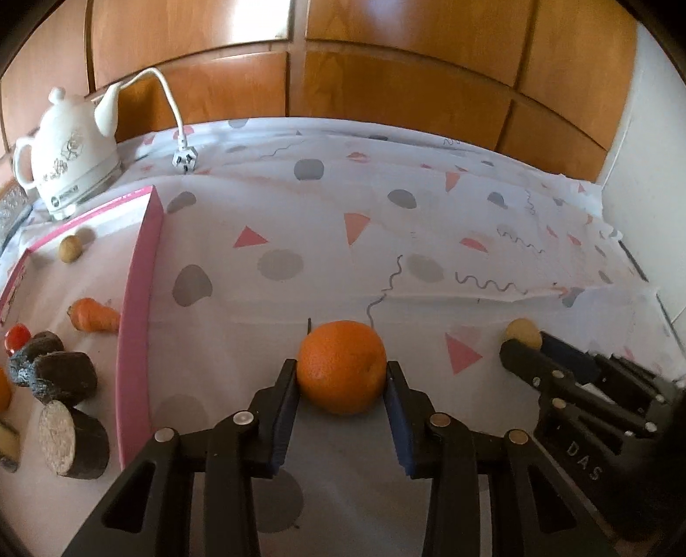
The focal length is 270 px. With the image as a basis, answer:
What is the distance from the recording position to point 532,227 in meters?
0.273

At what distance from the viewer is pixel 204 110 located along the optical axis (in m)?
0.327

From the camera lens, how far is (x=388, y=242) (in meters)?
0.207

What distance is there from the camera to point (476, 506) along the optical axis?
0.123ft

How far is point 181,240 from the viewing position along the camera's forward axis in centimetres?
17.8

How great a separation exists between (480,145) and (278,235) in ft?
1.421

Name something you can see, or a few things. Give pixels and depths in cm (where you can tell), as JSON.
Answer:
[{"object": "white cloth", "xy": [386, 237], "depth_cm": 21.1}, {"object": "white kettle", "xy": [67, 159]}, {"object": "pink-walled tray", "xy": [139, 298], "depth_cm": 11.7}, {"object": "bright orange fruit", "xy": [341, 372], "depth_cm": 9.5}]

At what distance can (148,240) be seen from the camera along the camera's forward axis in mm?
149

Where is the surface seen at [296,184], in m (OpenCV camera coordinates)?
(-0.045, -0.092, 0.248)

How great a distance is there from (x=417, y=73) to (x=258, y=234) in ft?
1.208

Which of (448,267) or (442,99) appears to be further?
(442,99)

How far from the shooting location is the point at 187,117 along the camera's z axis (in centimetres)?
32.9

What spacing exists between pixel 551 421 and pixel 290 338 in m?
0.130

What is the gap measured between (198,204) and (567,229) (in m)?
0.474

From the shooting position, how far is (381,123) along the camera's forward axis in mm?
385

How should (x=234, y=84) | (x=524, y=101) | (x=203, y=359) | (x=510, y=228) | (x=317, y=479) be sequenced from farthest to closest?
(x=524, y=101) > (x=234, y=84) > (x=510, y=228) > (x=203, y=359) > (x=317, y=479)

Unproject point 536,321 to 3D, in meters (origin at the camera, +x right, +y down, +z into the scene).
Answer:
(0.148, 0.030, 0.164)

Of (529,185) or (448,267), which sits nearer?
(448,267)
